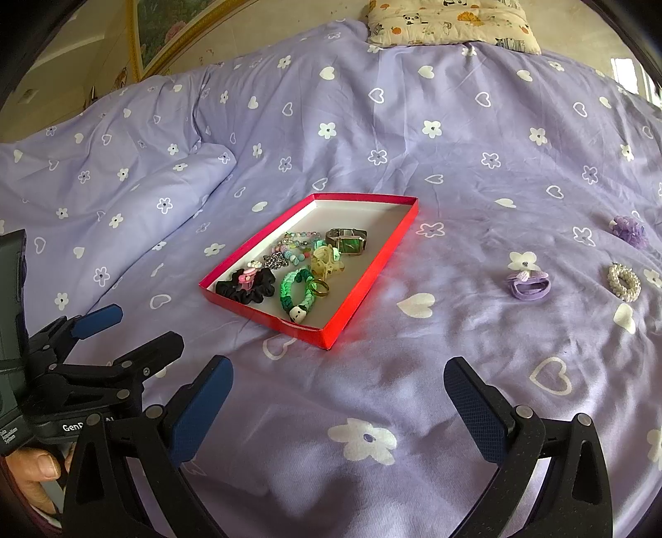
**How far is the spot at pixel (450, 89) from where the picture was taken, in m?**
Depth: 0.40 m.

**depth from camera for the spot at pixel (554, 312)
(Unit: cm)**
Close to 17 cm.

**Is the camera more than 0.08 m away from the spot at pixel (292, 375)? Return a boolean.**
True

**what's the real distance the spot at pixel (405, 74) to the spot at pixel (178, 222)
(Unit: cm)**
It's about 68 cm.

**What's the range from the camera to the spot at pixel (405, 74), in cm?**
About 41 cm.

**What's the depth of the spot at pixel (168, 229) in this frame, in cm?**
It's roughly 55 cm from the lens.

